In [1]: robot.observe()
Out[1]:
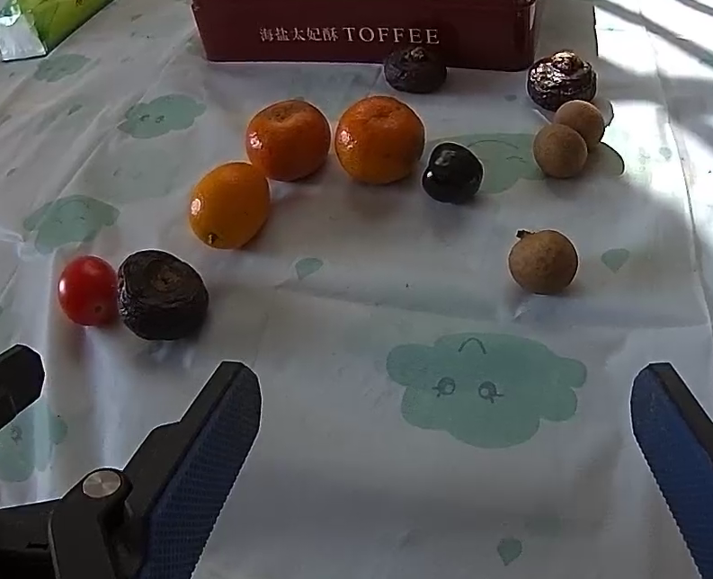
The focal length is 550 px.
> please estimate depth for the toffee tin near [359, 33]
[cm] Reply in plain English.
Along the camera's viewing axis, the toffee tin near [359, 33] is 31.0 centimetres out.
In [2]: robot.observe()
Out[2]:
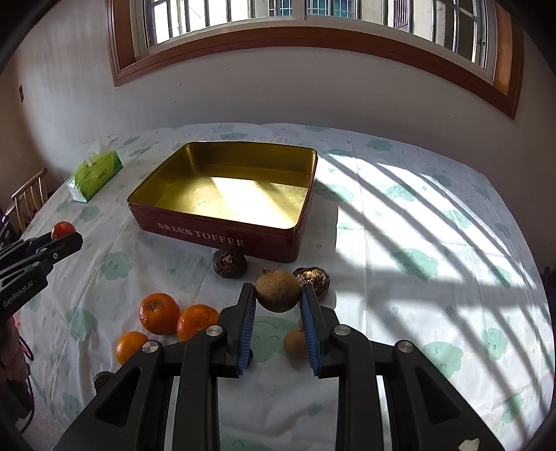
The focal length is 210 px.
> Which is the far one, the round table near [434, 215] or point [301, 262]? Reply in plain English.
Comparing how far the round table near [434, 215] and point [301, 262] are from the camera, the farther is the round table near [434, 215].
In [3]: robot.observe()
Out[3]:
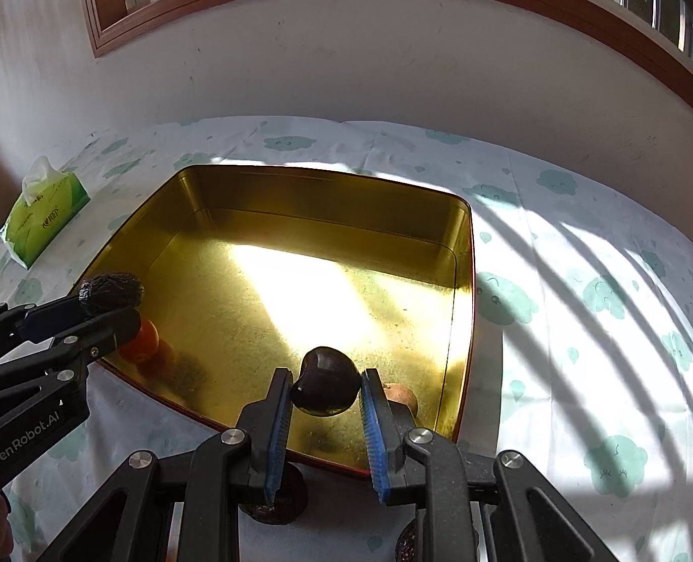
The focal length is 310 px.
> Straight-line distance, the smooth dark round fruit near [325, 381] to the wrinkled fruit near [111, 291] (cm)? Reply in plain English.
Measured point to point, the smooth dark round fruit near [325, 381] and the wrinkled fruit near [111, 291] are 11.7 centimetres apart.
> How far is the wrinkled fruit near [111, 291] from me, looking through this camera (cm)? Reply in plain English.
Seen from the camera, the wrinkled fruit near [111, 291] lies at a depth of 12.3 centimetres.
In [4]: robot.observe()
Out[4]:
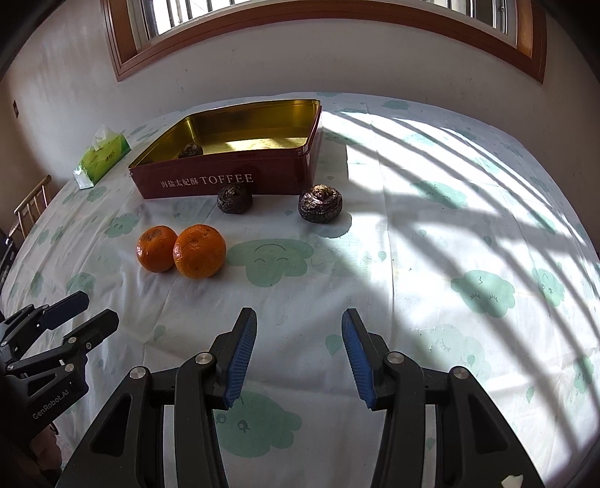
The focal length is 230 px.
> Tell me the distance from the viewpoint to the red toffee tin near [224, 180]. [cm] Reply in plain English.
From where the picture was taken, the red toffee tin near [224, 180] is about 22.0 centimetres away.
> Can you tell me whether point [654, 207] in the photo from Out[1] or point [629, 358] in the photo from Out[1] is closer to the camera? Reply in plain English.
Depth-wise, of point [654, 207] in the photo from Out[1] and point [629, 358] in the photo from Out[1], the nearer is point [629, 358] in the photo from Out[1].
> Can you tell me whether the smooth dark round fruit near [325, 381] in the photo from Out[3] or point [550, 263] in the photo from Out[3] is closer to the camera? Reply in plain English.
In the comparison between the smooth dark round fruit near [325, 381] in the photo from Out[3] and point [550, 263] in the photo from Out[3], the closer to the camera is the smooth dark round fruit near [325, 381] in the photo from Out[3].
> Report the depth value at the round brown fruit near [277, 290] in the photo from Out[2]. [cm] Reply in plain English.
The round brown fruit near [277, 290] in the photo from Out[2] sits 10.9 centimetres from the camera.
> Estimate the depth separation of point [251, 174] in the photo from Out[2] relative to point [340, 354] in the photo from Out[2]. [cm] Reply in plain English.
The difference in camera distance, point [251, 174] in the photo from Out[2] minus point [340, 354] in the photo from Out[2], is 27.4 centimetres.
